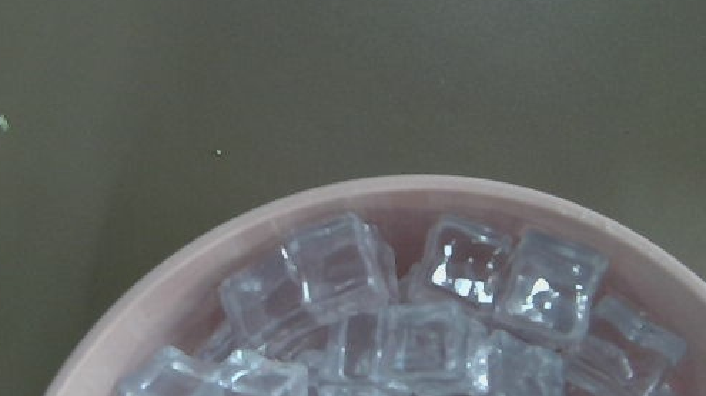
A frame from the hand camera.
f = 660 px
Width across the ice near x=546, y=292, please. Use cm. Round it.
=> 2 cm
